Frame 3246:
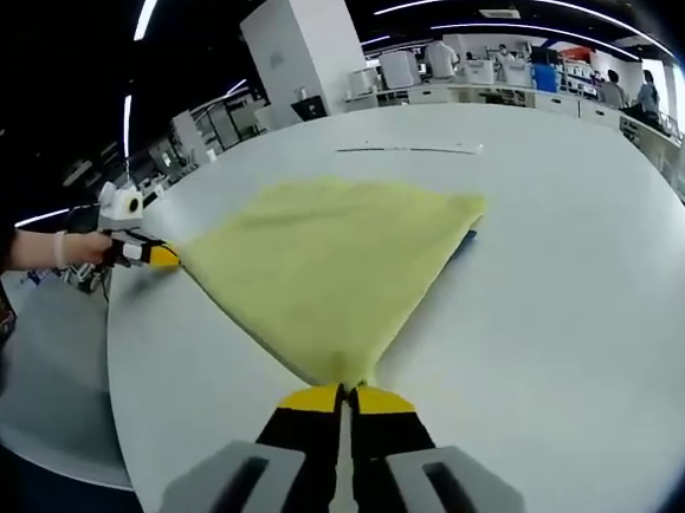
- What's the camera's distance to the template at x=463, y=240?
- 0.185 m.
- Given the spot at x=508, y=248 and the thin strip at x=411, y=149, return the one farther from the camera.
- The thin strip at x=411, y=149.
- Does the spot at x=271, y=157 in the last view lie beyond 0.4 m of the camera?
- Yep.
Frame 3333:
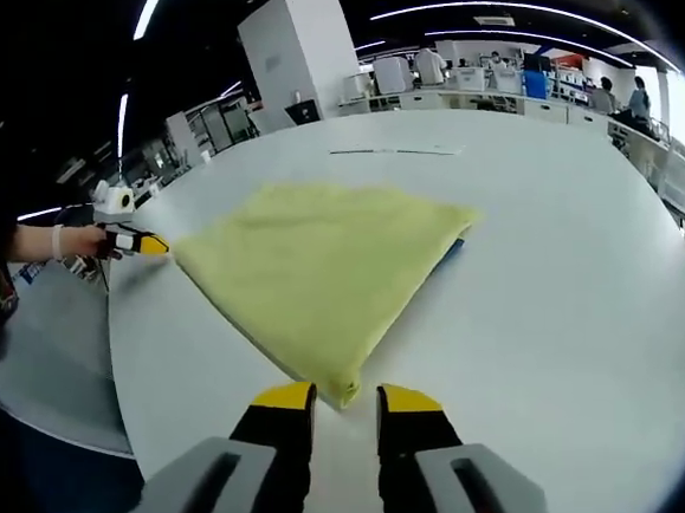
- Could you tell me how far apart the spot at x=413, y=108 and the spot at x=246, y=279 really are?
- 2.353 m.
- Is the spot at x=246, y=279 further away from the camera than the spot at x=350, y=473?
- Yep.
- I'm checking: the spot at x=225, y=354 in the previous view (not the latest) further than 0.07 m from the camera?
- Yep.
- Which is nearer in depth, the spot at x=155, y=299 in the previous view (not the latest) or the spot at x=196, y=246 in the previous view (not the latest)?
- The spot at x=155, y=299 in the previous view (not the latest).
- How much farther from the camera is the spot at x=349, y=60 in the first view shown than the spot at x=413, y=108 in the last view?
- 0.421 m.
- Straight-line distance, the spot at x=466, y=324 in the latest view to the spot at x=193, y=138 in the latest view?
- 6.509 m.
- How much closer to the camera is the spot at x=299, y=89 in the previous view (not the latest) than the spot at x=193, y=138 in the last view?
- 2.369 m.
